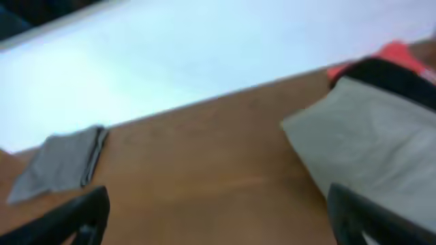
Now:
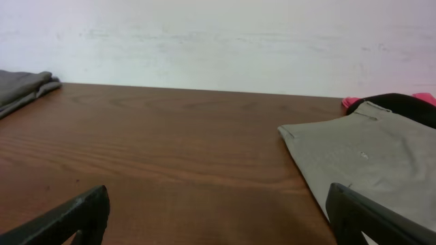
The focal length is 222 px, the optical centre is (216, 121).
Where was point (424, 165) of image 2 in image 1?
[381, 132]
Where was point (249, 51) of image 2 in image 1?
[239, 61]
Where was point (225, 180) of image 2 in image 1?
[254, 178]
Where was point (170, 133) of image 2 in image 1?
[206, 151]
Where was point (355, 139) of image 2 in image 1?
[336, 119]
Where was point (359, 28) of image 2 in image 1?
[323, 13]
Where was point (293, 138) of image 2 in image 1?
[292, 131]
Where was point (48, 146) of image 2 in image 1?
[135, 188]
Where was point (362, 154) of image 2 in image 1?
[341, 133]
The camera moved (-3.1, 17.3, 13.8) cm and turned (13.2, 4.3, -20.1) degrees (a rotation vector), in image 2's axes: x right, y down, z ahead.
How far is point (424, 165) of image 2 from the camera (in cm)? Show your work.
Same point in image 1: (381, 132)
Lens distortion: small
Corrected for the turn = (381, 132) rotated by (-13.2, -4.3, 20.1) degrees = (344, 237)
Shift in x = 344 - 424 = -80 px
Pixels from centre = 344 - 216 = 128 px
Depth = (focal length * move right - pixels from centre * move ahead) / shift = (222 * (-3.1) - 128 * 13.8) / (-80) = (-688.2 - 1766.4) / (-80) = -2454.6 / (-80) = 30.7 cm
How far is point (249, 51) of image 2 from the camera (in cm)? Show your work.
Same point in image 1: (239, 61)
Lens distortion: small
Corrected for the turn = (239, 61) rotated by (-13.2, -4.3, 20.1) degrees = (232, 121)
Shift in y = 121 - 51 = 70 px
Pixels from centre = 121 - 121 = 0 px
Depth = (focal length * move down - pixels from centre * move ahead) / shift = (222 * 17.3 - 0 * 13.8) / 70 = (3840.6 - 0) / 70 = 3840.6 / 70 = 54.9 cm
